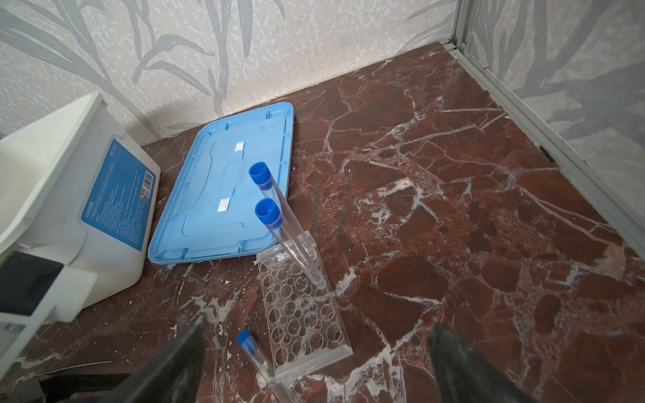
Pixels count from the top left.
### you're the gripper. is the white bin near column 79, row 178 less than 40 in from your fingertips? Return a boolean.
true

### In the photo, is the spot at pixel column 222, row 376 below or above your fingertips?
The spot at pixel column 222, row 376 appears below the fingertips in the photo.

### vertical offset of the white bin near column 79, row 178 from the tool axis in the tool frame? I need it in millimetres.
Move the gripper 29 mm down.

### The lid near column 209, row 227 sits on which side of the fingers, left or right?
Should be left.

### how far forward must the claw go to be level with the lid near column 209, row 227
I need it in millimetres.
It's 268 mm.

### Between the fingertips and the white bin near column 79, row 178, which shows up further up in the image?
The white bin near column 79, row 178 is further up in the image.

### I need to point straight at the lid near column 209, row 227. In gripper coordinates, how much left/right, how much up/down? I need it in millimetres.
Shift 174 mm left and 121 mm down.

